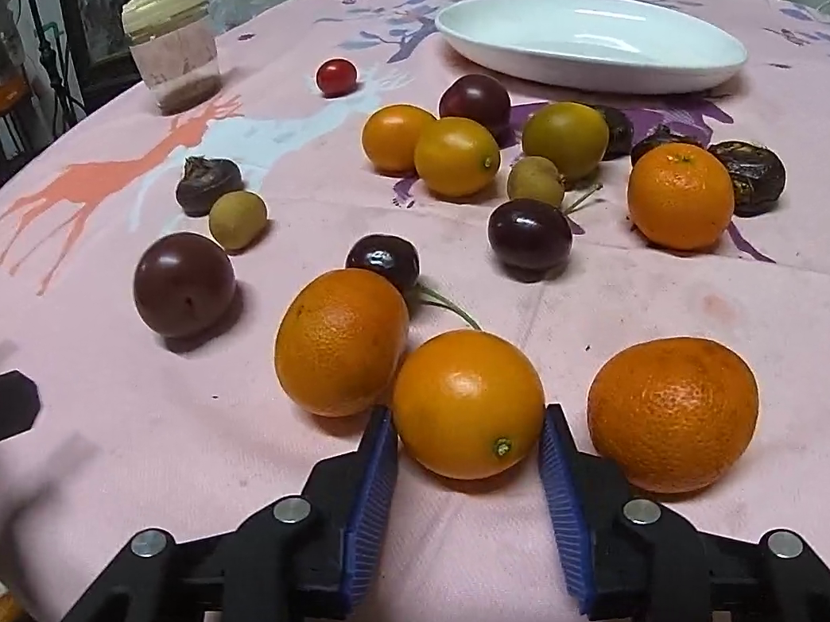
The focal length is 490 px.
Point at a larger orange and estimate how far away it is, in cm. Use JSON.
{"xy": [339, 343], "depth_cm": 12.1}
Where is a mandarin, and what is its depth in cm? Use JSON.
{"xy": [673, 415], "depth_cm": 10.0}
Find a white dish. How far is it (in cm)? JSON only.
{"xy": [594, 45], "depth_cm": 37.9}
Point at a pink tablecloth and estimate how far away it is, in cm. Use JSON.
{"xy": [824, 311], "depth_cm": 15.3}
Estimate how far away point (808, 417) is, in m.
0.121
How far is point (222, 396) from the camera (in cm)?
14.6
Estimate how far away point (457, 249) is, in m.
0.193
